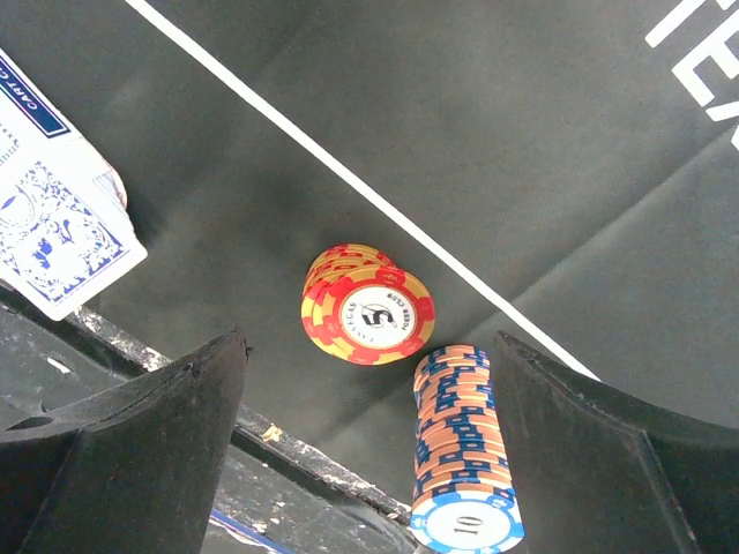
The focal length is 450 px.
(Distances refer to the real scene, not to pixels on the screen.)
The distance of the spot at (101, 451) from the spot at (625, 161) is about 16.8 centimetres.
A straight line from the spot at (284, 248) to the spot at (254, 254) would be 1.3 centimetres long.
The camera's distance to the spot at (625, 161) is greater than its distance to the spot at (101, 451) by 8.5 centimetres.
